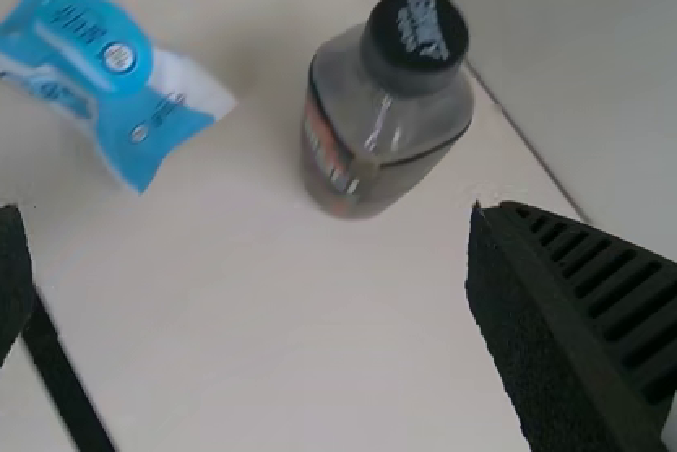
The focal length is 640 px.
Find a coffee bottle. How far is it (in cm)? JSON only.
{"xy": [383, 108], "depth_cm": 25.9}
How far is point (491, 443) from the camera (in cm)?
34.9
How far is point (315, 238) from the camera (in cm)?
37.8
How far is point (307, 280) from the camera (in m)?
0.370
